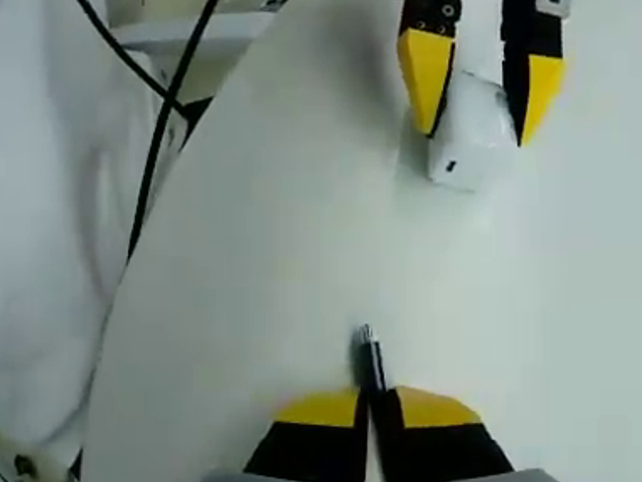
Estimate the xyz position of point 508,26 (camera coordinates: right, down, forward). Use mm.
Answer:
(90, -111, 138)

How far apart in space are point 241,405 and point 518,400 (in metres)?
0.111

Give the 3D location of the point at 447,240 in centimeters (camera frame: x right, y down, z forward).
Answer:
(5.6, 0.0, 15.1)

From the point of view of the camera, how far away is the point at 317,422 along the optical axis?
86mm

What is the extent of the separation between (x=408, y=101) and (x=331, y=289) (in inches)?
4.60

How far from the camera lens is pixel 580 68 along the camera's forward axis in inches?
8.90

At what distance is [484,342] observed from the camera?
132mm

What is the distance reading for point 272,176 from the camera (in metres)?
0.163

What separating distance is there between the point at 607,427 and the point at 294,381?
0.489 feet

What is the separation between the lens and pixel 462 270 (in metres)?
0.146

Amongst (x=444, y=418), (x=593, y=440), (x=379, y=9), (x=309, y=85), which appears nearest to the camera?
(x=444, y=418)

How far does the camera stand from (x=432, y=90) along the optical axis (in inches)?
5.47

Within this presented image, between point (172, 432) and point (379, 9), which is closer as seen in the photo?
point (172, 432)

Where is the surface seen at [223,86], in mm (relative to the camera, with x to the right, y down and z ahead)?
(-59, -88, 189)

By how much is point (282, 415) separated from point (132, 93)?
0.300 m

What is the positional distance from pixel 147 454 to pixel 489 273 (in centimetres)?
16.5

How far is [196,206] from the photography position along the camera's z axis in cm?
15.6

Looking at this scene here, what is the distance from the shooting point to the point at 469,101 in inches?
5.53

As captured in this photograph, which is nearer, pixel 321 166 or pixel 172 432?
pixel 172 432

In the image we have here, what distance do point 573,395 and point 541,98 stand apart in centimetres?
14.1

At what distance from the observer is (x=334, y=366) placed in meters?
0.129

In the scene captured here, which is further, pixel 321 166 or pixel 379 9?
pixel 379 9

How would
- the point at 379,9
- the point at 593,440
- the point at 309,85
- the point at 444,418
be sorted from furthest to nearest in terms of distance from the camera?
the point at 379,9, the point at 309,85, the point at 593,440, the point at 444,418
